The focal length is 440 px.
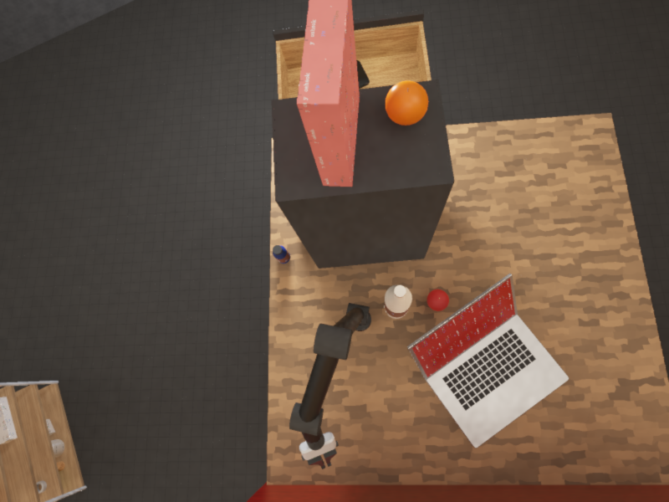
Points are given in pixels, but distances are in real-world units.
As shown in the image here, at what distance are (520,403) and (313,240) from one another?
0.780m

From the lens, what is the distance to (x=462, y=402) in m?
1.304

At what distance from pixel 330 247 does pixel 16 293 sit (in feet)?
6.806

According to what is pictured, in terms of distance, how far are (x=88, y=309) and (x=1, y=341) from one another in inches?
19.33

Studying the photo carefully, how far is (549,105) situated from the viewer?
2330mm

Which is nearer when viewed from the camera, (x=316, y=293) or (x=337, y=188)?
(x=337, y=188)

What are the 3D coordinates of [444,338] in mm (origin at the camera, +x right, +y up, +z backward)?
(310, -246, -1234)

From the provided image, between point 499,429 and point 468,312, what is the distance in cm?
37.2

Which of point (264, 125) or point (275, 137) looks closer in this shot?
point (275, 137)

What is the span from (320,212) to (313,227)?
0.314 ft

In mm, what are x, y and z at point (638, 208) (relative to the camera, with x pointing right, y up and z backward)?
(1487, 207, -2142)

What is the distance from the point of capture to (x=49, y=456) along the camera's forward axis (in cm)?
197.8

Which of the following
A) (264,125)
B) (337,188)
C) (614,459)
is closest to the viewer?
(337,188)

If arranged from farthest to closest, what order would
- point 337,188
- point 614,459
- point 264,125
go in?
point 264,125, point 614,459, point 337,188

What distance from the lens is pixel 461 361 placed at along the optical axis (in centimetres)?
133.5

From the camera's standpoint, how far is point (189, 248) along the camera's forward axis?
91.92 inches

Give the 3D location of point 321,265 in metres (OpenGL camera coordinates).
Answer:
(-0.042, -0.048, -1.430)

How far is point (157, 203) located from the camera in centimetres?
242.3

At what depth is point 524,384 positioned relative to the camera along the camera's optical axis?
1300 mm

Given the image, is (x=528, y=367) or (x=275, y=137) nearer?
(x=275, y=137)

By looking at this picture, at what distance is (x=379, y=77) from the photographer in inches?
41.91

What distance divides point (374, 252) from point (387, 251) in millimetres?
40

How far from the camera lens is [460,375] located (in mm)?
1324
